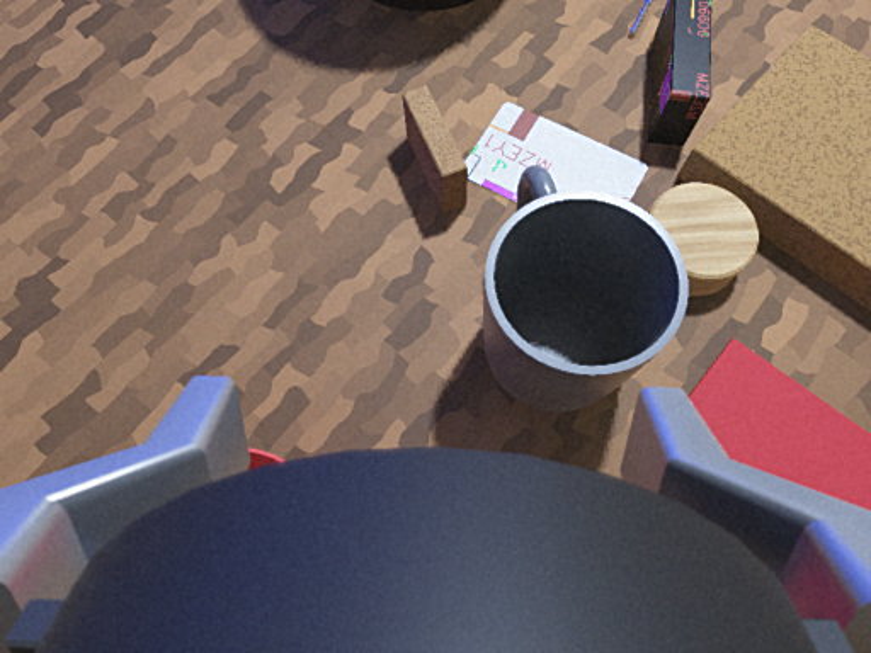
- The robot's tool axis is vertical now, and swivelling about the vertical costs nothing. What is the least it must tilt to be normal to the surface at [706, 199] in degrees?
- 0 degrees
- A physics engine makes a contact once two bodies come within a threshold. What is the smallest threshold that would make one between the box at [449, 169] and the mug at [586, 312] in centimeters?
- 2.7 cm
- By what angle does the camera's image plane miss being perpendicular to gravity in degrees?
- 20 degrees
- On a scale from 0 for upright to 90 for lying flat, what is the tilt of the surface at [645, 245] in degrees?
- 1 degree
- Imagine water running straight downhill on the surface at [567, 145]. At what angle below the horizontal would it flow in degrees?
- 0 degrees
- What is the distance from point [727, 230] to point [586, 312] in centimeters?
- 7.5 cm
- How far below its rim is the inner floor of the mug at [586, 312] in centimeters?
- 7.3 cm
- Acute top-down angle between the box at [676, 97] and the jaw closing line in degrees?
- 82 degrees
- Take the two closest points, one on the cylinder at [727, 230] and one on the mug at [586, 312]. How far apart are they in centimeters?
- 2.4 cm
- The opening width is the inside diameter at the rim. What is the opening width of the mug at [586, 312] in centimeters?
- 6.8 cm
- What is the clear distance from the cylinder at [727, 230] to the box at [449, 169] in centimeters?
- 8.8 cm
